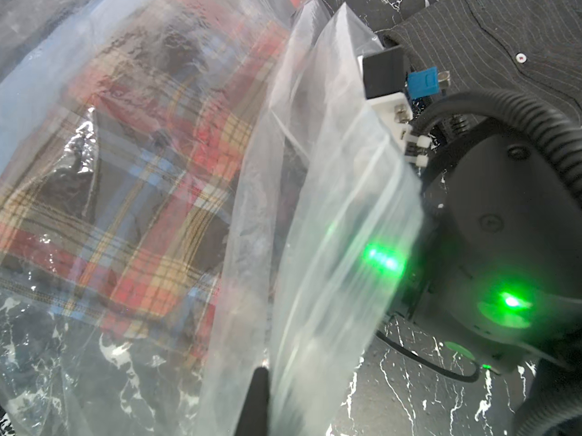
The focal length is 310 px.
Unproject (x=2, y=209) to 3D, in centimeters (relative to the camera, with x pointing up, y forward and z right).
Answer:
(0.7, 25.5, -25.6)

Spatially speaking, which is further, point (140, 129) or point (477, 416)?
point (477, 416)

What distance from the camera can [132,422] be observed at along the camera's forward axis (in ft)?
0.85

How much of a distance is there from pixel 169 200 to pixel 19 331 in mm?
161

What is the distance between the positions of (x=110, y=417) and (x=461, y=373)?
13.03 inches

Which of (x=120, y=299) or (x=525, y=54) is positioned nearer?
(x=120, y=299)

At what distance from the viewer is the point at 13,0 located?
309mm

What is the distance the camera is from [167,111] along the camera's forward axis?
291 mm

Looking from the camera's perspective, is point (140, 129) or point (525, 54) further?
point (525, 54)

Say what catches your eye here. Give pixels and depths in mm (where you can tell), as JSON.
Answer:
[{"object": "slick vacuum bag", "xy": [321, 275]}, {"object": "limp shirt", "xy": [126, 179], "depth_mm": 271}]

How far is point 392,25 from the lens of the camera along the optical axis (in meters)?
0.40

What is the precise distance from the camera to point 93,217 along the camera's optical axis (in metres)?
0.26

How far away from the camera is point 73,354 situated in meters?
0.26

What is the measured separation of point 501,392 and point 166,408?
32.6cm

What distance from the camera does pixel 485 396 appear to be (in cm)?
32.5

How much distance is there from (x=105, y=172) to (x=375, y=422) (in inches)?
13.00

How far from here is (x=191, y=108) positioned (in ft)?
0.97

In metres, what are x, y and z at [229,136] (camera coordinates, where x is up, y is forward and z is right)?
(0.076, 0.300, -0.062)
